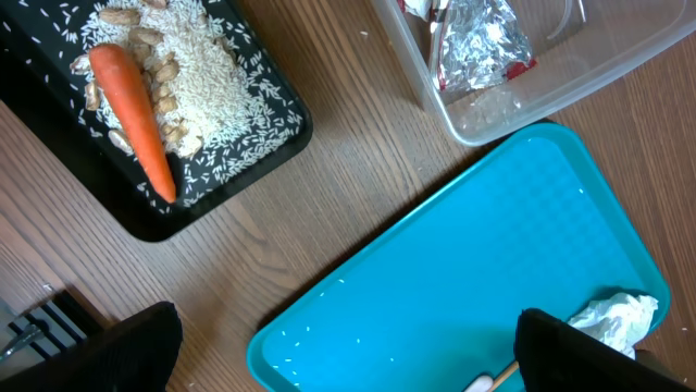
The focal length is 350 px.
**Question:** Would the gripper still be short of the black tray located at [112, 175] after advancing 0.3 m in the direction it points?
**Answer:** No

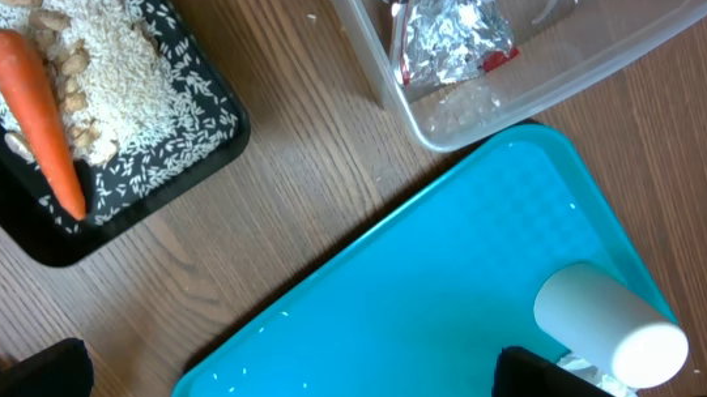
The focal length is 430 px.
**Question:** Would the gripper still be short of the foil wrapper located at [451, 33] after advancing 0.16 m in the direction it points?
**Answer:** Yes

